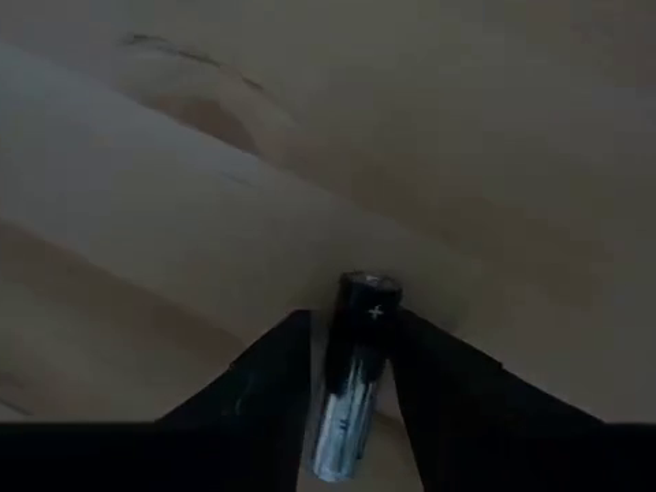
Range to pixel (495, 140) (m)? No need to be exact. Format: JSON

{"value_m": 0.09}

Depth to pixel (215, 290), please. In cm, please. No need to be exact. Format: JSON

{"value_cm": 10}

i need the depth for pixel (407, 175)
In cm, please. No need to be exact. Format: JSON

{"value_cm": 10}

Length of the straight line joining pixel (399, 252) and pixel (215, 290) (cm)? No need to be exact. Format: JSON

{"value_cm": 4}

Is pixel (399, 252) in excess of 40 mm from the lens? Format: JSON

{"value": true}

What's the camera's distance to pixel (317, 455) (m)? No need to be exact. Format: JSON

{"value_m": 0.11}

